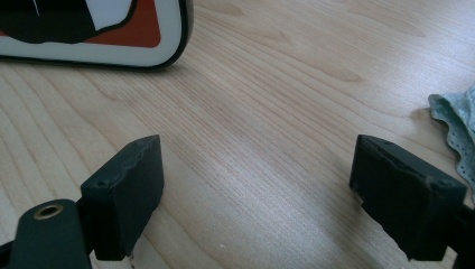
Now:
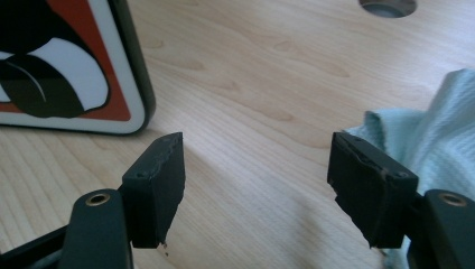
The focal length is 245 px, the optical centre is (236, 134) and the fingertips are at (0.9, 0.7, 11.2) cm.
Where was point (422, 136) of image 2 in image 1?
out of view
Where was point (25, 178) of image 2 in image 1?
[1, 130]
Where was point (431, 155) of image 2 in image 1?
out of view
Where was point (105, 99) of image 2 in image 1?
[127, 12]
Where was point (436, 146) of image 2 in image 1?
out of view
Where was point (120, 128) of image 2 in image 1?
[143, 57]
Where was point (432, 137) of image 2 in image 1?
out of view
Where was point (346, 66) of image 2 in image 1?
[420, 25]
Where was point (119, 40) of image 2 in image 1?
out of view
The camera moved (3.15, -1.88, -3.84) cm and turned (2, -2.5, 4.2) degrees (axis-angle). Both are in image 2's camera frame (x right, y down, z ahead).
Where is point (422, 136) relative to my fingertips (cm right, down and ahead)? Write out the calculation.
In image 1: out of view, so can't triangulate
Depth by eye ≈ 12.2 cm
Right of the camera = (x − centre x) × depth ÷ focal length = (422 − 236) × 12.2 ÷ 245 = 9.3 cm
Down from the camera = (y − centre y) × depth ÷ focal length = (136 − 134) × 12.2 ÷ 245 = 0.1 cm
From the fingertips = (right, down, depth) − fingertips = (9.3, 0.1, 12.2) − (0.9, 0.7, 11.2) = (8.4, -0.6, 1.0) cm
Between the fingers? no
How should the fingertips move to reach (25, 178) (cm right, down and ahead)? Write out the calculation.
In image 1: (1, 130)
Lens distortion: small
Corrected for the turn = (1, 130) rotated by (-2, 2.5, -4.2) degrees = (21, 155)
Disparity in y = 155 − 178 = -23 px
Pixels from centre = 155 − 134 = 21 px
Depth = (focal length × move down − pixels from centre × move ahead) ÷ disparity = (245 × (-1.88) − 21 × (-3.84)) ÷ (-23) = (-460.6 − (-80.64)) ÷ (-23) = -379.96 ÷ (-23) = 16.5 cm
Right of the camera ≈ -14.4 cm
Down from the camera ≈ 3.0 cm
From the fingertips = (right, down, depth) − fingertips = (-14.4, 3.0, 16.5) − (0.9, 0.7, 11.2) = (-15.3, 2.3, 5.3) cm
Between the fingers? no
